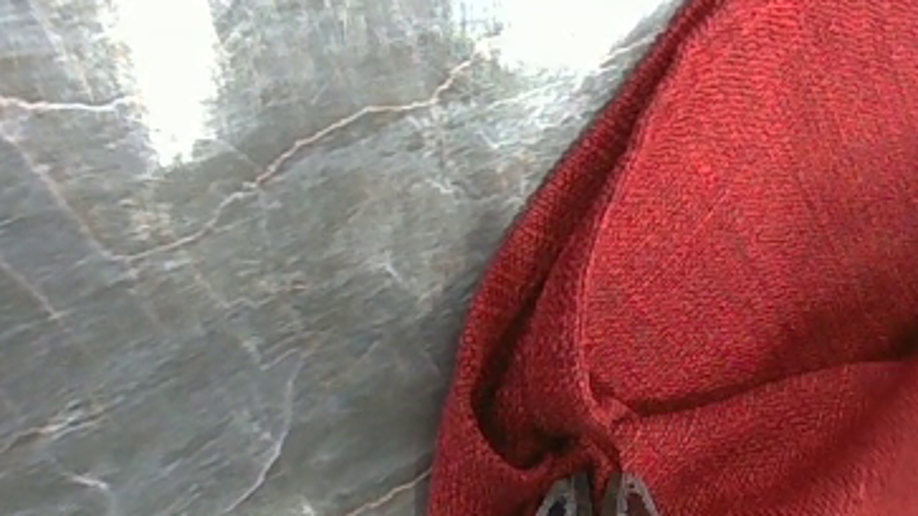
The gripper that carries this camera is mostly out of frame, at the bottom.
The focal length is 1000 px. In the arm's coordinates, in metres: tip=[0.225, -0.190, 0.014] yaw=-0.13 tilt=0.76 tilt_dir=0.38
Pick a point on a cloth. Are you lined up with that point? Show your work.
Cloth: pixel (901, 155)
Spot straight below the gripper: (555, 468)
Error right in the picture ≈ 0.075 m
Error up in the picture ≈ 0.035 m
Picture right, in the arm's axes = (cos(yaw), sin(yaw)) = (cos(-0.13), sin(-0.13)) = (0.992, -0.130)
Picture up, in the arm's axes = (-sin(yaw), cos(yaw)) = (0.130, 0.992)
Move = error right × picture right + error up × picture up = 0.075 × (0.992, -0.130) + 0.035 × (0.130, 0.992) = (0.079, 0.025) m
New position = tip + move = (0.225, -0.190) + (0.079, 0.025) = (0.304, -0.165) m
Distance to move = √(0.079² + 0.025²) = 0.083 m
Lined up (within 0.02 m)? 0.083 ≥ 0.02, so no
